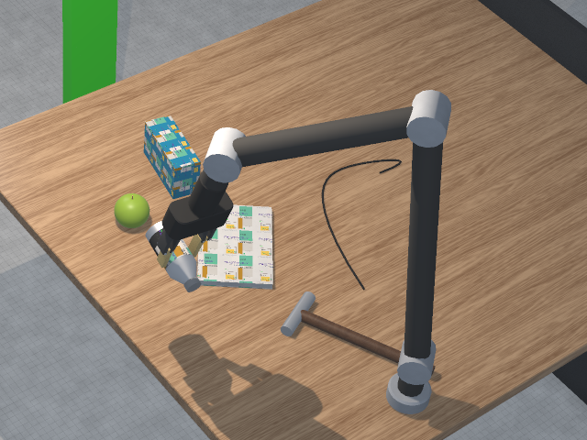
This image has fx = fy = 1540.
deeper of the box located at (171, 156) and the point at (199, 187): the box located at (171, 156)
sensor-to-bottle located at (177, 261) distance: 9.3 ft
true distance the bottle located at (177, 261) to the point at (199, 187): 0.7 ft
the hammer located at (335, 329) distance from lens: 10.1 ft
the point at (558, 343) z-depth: 10.3 ft
